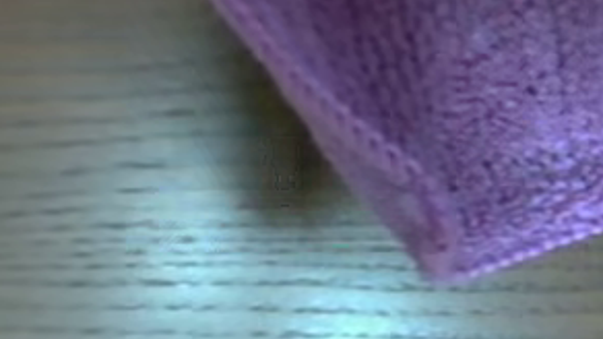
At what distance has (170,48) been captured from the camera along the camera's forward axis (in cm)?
11.5

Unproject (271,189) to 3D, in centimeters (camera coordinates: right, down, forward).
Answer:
(-0.6, 0.4, 12.1)

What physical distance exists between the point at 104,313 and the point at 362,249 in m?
0.05

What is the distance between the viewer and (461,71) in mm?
105

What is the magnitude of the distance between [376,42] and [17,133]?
0.222 ft

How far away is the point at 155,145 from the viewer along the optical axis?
0.12 m

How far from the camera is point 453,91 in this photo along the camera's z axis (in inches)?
4.16

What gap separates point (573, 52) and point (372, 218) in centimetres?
4.2

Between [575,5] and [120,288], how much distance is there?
9.3 centimetres

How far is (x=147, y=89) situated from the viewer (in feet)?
0.39

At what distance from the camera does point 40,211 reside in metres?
0.13

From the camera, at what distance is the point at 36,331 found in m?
0.13

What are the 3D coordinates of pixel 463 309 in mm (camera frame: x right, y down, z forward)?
(30, 26, 125)

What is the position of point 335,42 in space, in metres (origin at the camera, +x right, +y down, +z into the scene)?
(0.005, -0.018, 0.098)

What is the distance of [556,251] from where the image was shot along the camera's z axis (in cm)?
12.0

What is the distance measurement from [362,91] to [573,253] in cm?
5.1

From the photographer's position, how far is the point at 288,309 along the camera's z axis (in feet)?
0.42

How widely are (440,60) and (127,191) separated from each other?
60 millimetres

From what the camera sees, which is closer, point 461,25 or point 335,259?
point 461,25

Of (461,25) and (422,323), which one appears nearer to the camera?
(461,25)
